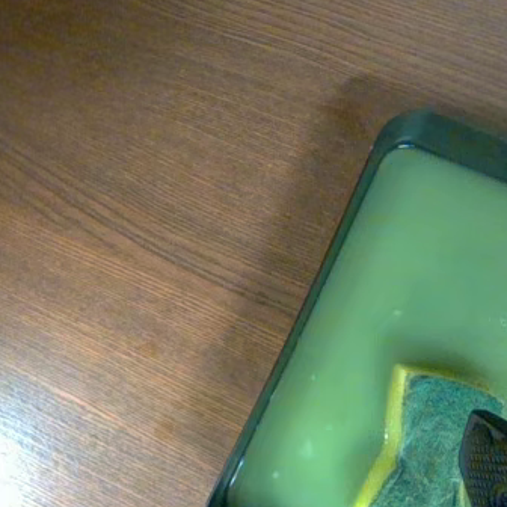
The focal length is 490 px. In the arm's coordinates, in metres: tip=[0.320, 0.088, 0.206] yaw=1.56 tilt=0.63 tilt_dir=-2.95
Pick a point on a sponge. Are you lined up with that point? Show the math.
Sponge: at (412, 492)
Where the gripper would land if lowered vertically: (268, 381)
Error right in the picture ≈ 0.077 m
Error up in the picture ≈ -0.057 m
Picture right, in the arm's axes = (cos(yaw), sin(yaw)) = (cos(1.56), sin(1.56)) = (0.011, 1.000)
Picture up, in the arm's axes = (-sin(yaw), cos(yaw)) = (-1.000, 0.011)
Move = error right × picture right + error up × picture up = 0.077 × (0.011, 1.000) + (-0.057) × (-1.000, 0.011) = (0.058, 0.076) m
Target = tip + move = (0.320, 0.088) + (0.058, 0.076) = (0.378, 0.164) m
Length of the move = √(0.058² + 0.076²) = 0.096 m
Lined up (within 0.02 m)? 0.096 ≥ 0.02, so no
